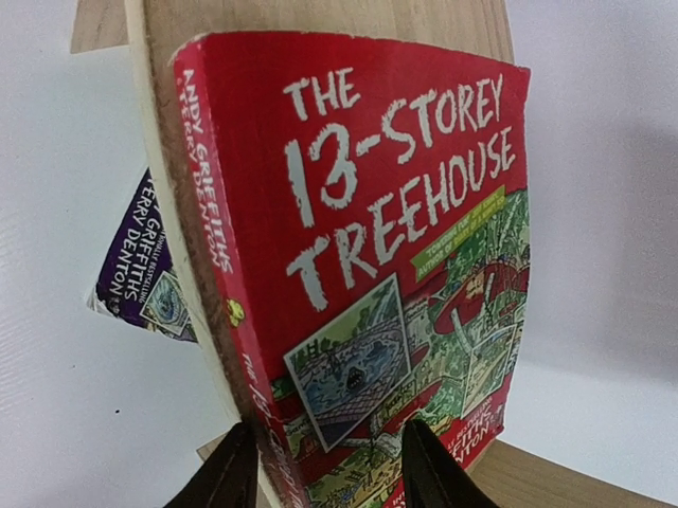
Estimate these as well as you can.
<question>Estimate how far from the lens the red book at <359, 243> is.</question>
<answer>3.3in.</answer>
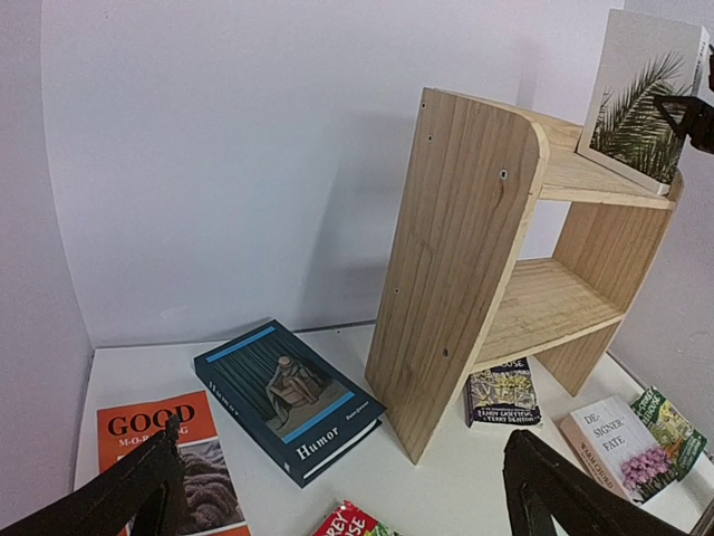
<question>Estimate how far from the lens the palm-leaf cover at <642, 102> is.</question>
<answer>16.8in.</answer>
